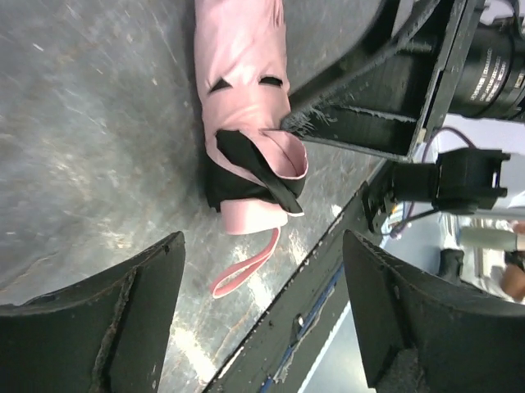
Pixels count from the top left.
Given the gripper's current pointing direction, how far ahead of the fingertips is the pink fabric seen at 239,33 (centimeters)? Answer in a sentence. The forward offset of the pink fabric seen at 239,33 from the gripper's fingertips along the gripper's axis is 12.7 centimeters.
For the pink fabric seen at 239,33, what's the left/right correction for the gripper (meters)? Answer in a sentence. The arm's lateral step to align the jaws with the pink fabric seen at 239,33 is 0.015 meters left.
